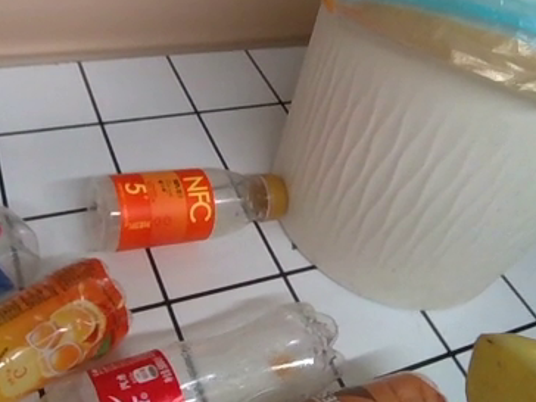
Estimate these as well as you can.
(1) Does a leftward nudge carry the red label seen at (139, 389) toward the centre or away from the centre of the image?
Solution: away from the centre
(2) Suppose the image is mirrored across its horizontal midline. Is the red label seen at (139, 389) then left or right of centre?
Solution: left
